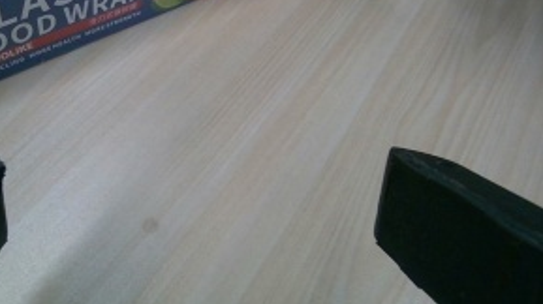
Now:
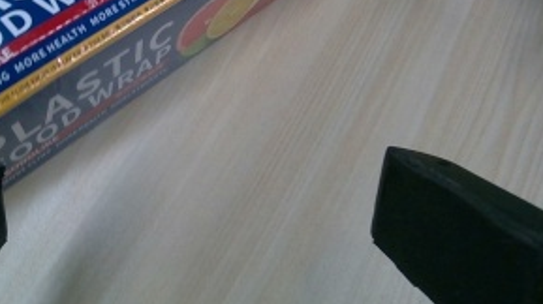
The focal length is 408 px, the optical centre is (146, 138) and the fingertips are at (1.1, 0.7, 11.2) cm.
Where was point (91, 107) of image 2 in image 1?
[65, 23]
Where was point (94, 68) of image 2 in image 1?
out of view
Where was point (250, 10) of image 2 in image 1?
out of view
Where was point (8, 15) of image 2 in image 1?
out of view
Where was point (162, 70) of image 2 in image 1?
[136, 12]
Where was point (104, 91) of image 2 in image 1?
[79, 8]
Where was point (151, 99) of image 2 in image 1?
[123, 39]
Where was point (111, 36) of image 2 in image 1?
out of view
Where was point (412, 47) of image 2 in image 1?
[364, 32]
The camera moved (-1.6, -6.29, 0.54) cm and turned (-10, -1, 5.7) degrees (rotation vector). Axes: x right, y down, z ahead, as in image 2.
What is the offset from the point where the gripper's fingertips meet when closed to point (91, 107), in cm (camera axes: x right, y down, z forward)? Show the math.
In image 1: (65, 23)
Lens distortion: small
Corrected for the turn = (65, 23) rotated by (10, 1, -5.7) degrees = (52, -49)
Shift in y = -49 − 107 = -156 px
Pixels from centre = -49 − 138 = -187 px
Depth = (focal length × move down − pixels from centre × move ahead) ÷ shift = (408 × (-6.29) − (-187) × 0.54) ÷ (-156) = (-2566.32 − (-100.98)) ÷ (-156) = -2465.34 ÷ (-156) = 15.8 cm
Right of the camera = (x − centre x) × depth ÷ focal length = (91 − 146) × 15.8 ÷ 408 = -2.1 cm
Down from the camera = (y − centre y) × depth ÷ focal length = (107 − 138) × 15.8 ÷ 408 = -1.2 cm
From the fingertips = (right, down, depth) − fingertips = (-2.1, -1.2, 15.8) − (1.1, 0.7, 11.2) = (-3.2, -1.9, 4.6) cm
Between the fingers? no
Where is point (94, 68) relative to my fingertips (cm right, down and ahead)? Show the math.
In image 1: out of view, so can't triangulate
Depth ≈ 13.6 cm
Right of the camera = (x − centre x) × depth ÷ focal length = (94 − 146) × 13.6 ÷ 408 = -1.7 cm
Down from the camera = (y − centre y) × depth ÷ focal length = (68 − 138) × 13.6 ÷ 408 = -2.3 cm
From the fingertips = (right, down, depth) − fingertips = (-1.7, -2.3, 13.6) − (1.1, 0.7, 11.2) = (-2.8, -3.0, 2.4) cm
Between the fingers? no
